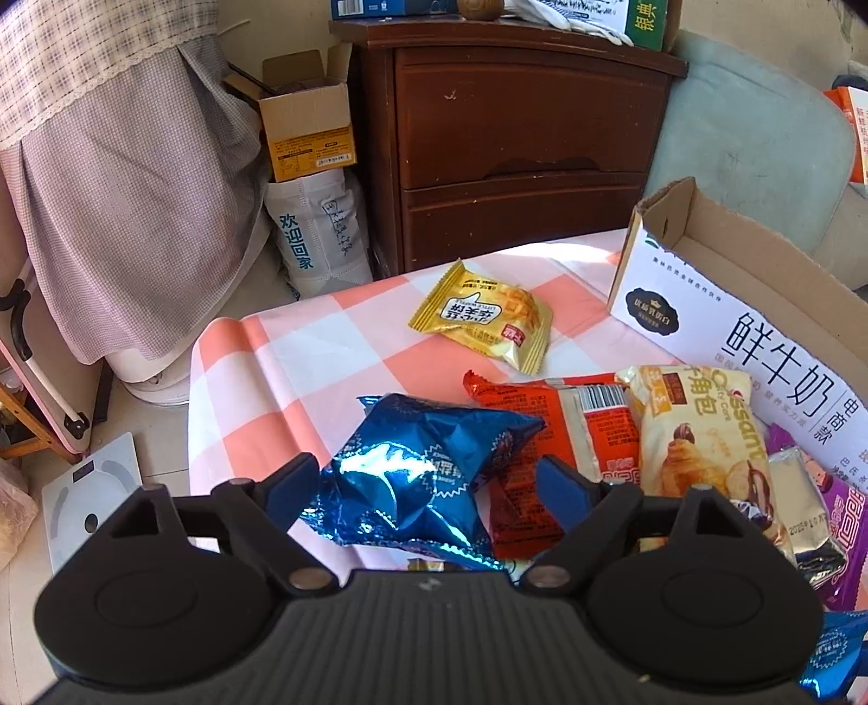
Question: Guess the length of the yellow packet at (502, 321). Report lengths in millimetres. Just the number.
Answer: 84

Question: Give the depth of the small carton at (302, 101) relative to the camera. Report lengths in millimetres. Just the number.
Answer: 450

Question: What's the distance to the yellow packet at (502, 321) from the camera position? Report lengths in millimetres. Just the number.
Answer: 245

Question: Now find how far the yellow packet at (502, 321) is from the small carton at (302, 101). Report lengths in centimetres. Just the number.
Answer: 44.8

